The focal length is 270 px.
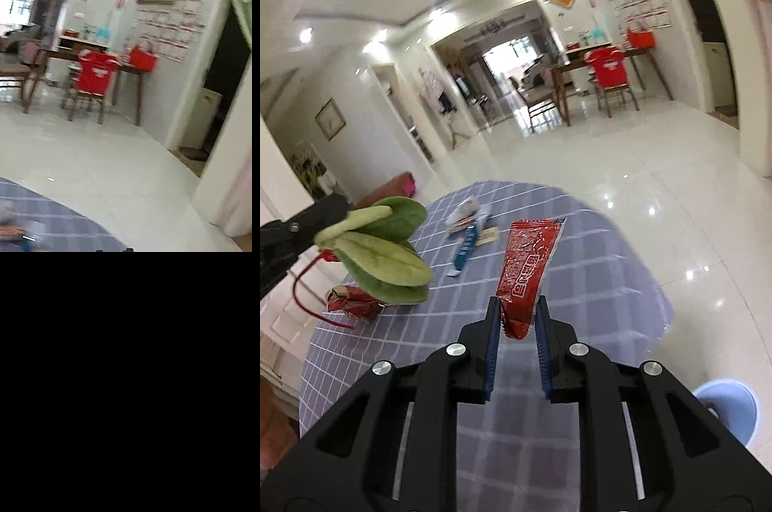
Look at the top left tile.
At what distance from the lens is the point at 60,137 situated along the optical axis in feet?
7.79

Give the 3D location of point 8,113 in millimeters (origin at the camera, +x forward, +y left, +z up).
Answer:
(2604, 1208, 172)

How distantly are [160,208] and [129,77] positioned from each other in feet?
7.30

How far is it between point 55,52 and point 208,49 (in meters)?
1.56

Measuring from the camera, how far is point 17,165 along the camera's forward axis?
171.3 cm

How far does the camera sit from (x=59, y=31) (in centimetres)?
413.6

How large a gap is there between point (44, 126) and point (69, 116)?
1.315ft

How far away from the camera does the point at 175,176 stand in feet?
7.51

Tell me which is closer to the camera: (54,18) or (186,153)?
(186,153)

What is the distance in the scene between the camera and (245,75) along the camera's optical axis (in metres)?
1.63

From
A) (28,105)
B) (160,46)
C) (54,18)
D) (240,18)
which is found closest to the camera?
(240,18)

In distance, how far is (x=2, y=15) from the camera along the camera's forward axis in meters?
4.19

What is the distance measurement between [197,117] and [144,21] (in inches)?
62.27

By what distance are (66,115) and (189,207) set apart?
177.9 cm

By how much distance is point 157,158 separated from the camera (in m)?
2.58

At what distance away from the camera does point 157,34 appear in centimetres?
322.3

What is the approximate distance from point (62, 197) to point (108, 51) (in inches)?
124.04

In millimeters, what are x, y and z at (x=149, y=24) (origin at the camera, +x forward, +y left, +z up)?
(3404, -324, 1379)

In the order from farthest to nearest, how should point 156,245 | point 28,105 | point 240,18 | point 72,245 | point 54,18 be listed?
point 54,18, point 28,105, point 240,18, point 156,245, point 72,245

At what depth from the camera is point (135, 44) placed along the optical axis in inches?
143.65

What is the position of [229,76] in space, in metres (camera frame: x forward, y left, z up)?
(2.715, -1.104, 0.573)

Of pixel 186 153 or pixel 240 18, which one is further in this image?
pixel 186 153
